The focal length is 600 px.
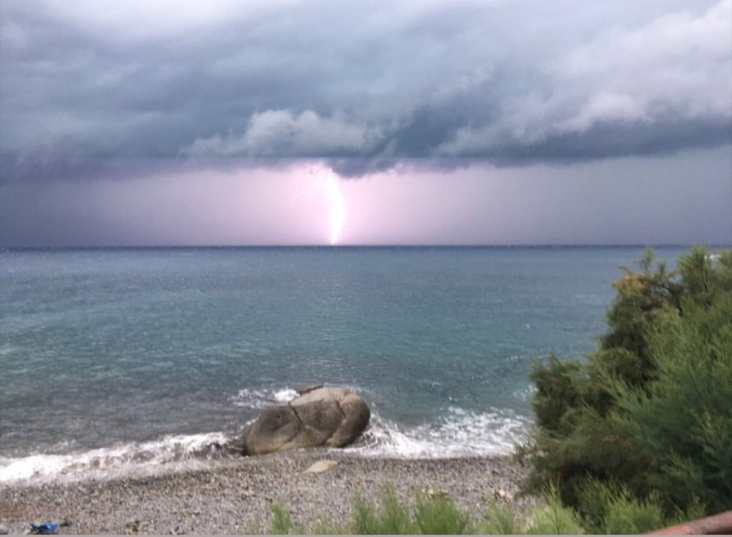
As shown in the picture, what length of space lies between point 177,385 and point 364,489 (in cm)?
1487

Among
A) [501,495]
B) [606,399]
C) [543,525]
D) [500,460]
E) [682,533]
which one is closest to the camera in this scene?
[682,533]

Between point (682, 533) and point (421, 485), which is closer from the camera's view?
point (682, 533)

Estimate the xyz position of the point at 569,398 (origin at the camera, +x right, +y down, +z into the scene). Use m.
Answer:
(3.44, 2.19, 10.12)

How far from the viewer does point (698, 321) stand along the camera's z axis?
7734 mm

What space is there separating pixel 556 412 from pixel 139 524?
28.4ft

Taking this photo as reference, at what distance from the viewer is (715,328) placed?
7641 mm

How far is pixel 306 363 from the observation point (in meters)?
31.6

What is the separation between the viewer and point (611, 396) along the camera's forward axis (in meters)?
9.46

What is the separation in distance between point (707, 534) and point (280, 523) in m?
2.65

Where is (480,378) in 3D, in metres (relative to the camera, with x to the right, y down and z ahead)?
(5.21, 4.97, 27.20)

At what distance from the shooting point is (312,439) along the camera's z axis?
18266 mm

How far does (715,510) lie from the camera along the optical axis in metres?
5.45

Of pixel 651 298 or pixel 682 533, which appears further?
pixel 651 298

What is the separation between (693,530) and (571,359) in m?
7.71

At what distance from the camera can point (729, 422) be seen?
5.52 meters

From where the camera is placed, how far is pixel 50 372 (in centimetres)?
2845

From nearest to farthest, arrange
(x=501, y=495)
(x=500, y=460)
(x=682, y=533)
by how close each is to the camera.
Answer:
(x=682, y=533) → (x=501, y=495) → (x=500, y=460)

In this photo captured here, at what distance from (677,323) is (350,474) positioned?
10049mm

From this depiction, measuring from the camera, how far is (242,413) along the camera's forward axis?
21734 mm

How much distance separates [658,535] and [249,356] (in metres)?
31.5

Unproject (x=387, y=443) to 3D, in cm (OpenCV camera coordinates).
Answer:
(67, 544, 1869)

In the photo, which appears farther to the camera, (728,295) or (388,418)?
(388,418)
